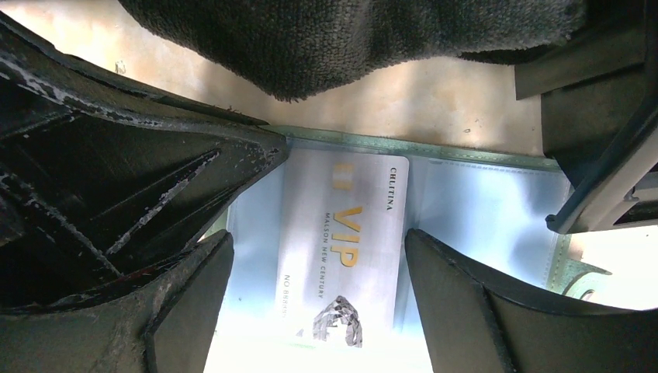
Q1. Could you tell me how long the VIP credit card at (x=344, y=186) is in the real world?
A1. 3.7 inches

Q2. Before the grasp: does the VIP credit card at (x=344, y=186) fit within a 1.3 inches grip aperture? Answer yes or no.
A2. no

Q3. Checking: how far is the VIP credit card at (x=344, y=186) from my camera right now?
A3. 6.1 inches

